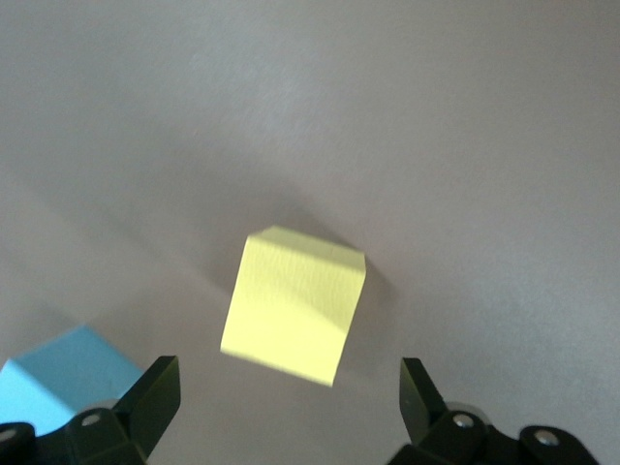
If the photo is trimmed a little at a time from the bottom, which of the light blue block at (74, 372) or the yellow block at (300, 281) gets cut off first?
The light blue block
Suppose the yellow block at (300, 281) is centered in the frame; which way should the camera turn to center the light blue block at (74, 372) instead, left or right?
Left
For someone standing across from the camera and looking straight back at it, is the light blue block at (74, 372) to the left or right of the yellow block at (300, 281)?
Right
